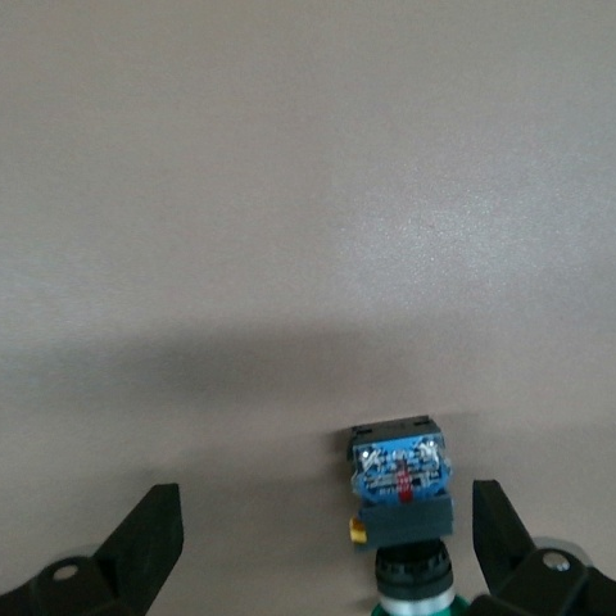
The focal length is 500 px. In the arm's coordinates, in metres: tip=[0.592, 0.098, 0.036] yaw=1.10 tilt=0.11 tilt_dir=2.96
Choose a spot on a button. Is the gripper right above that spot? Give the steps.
Button: at (402, 494)
Going straight down, the gripper lands at: (336, 454)
Gap right in the picture ≈ 0.026 m
Gap up in the picture ≈ -0.008 m
Picture right, in the arm's axes = (cos(yaw), sin(yaw)) = (cos(1.10), sin(1.10)) = (0.454, 0.891)
Picture up, in the arm's axes = (-sin(yaw), cos(yaw)) = (-0.891, 0.454)
Move = gap right × picture right + gap up × picture up = 0.026 × (0.454, 0.891) + (-0.008) × (-0.891, 0.454) = (0.019, 0.020) m
New position = tip + move = (0.592, 0.098) + (0.019, 0.020) = (0.611, 0.118) m
Distance to move = √(0.019² + 0.020²) = 0.028 m
Lined up (within 0.02 m)? 0.028 ≥ 0.02, so no
